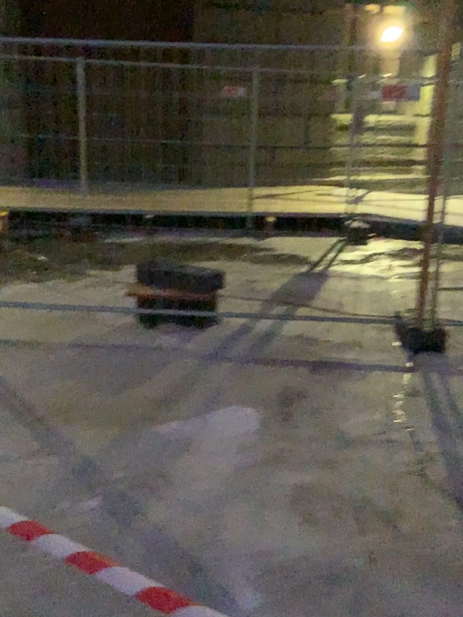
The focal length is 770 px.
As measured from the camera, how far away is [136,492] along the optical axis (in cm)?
313

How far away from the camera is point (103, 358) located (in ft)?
15.7

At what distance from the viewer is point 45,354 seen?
477cm

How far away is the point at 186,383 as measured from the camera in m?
4.42

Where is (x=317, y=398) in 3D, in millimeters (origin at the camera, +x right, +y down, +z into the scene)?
(475, 496, 4252)

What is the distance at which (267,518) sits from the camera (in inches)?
117

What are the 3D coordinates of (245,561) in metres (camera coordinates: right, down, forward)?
(0.05, 0.88, 2.67)

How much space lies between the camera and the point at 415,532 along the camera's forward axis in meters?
2.90

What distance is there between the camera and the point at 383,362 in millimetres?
4848

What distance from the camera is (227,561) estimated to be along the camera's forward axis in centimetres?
267

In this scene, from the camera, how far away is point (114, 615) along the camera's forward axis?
7.86 feet

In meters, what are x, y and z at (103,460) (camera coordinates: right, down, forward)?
(-0.56, 0.67, 3.41)
